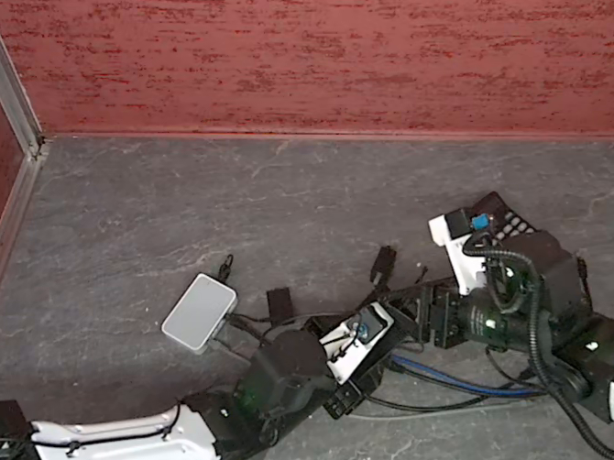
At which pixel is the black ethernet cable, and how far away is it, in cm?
(237, 318), 98.0 cm
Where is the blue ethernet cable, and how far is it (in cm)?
(419, 367), 94.7 cm
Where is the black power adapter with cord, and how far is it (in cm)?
(279, 301), 100.7 cm
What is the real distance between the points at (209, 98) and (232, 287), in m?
0.38
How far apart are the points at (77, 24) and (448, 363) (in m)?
0.79
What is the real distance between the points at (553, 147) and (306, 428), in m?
0.70
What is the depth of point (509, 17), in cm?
106.9
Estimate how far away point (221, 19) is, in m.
1.07
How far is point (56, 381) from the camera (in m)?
0.93
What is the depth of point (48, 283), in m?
1.04
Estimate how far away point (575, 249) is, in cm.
108.3
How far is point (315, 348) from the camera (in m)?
0.66
